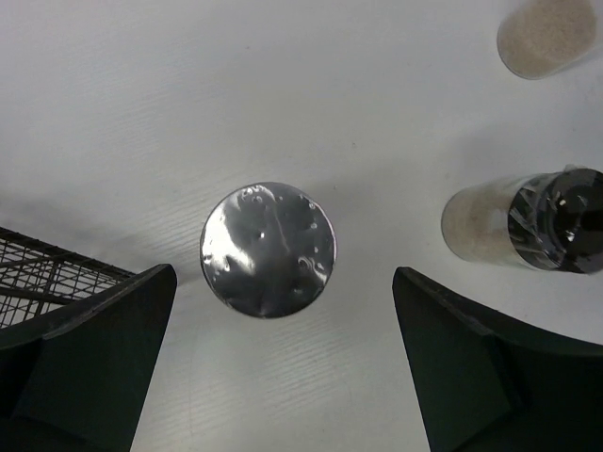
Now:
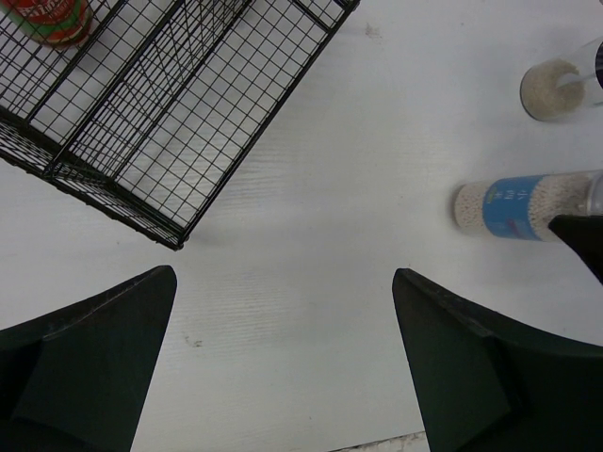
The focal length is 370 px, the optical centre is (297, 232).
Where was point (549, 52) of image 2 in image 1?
[467, 168]
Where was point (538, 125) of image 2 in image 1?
[483, 266]
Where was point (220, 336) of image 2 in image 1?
out of view
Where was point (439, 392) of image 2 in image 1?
on the gripper
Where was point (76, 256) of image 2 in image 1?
out of view
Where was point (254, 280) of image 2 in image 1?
out of view
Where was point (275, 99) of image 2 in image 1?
hidden
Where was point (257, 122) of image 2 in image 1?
hidden
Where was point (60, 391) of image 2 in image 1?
on the gripper
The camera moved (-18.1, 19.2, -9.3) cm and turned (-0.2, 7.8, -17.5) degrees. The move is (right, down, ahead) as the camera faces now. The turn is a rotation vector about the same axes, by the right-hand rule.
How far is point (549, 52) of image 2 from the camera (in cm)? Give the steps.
In image 1: (467, 168)
Lens distortion: small
With the camera's turn undone = (467, 168) rotated by (0.2, -7.8, 17.5) degrees = (421, 214)
Parallax in y = 214 − 52 = 162 px
Pixels from centre = 214 − 232 = -18 px
Depth = (focal length × move down − pixels from centre × move ahead) / parallax = (370 × 19.2 − (-18) × (-9.3)) / 162 = (7104 − 167.4) / 162 = 6936.6 / 162 = 42.8 cm
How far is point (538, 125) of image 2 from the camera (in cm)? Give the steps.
In image 1: (483, 266)
Lens distortion: small
With the camera's turn undone = (483, 266) rotated by (0.2, -7.8, 17.5) degrees = (407, 307)
Parallax in y = 307 − 125 = 182 px
Pixels from centre = 307 − 232 = 75 px
Depth = (focal length × move down − pixels from centre × move ahead) / parallax = (370 × 19.2 − 75 × (-9.3)) / 182 = (7104 − (-697.5)) / 182 = 7801.5 / 182 = 42.9 cm
